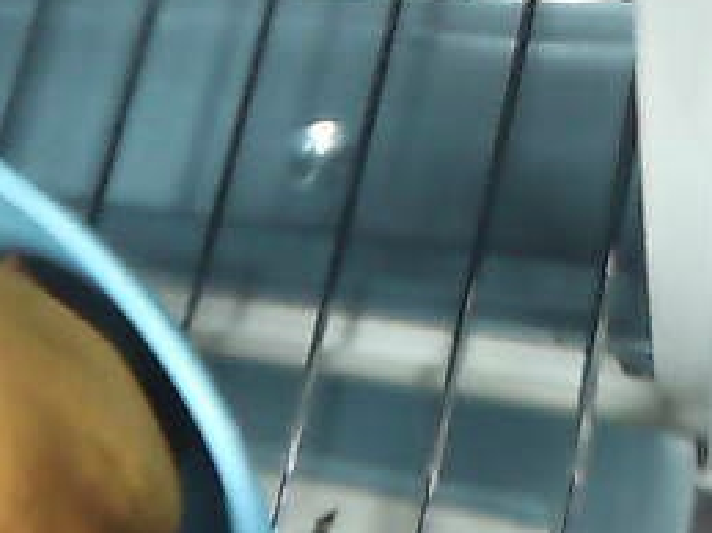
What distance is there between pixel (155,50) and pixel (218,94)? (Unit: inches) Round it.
Approx. 1in

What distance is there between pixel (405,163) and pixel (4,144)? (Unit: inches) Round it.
Approx. 4in

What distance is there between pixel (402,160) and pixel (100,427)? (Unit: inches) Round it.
Approx. 6in

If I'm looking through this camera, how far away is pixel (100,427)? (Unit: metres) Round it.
Approx. 0.13m

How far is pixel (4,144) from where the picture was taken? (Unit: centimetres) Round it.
Approx. 30cm

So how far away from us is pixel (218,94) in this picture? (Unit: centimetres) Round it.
Approx. 29cm

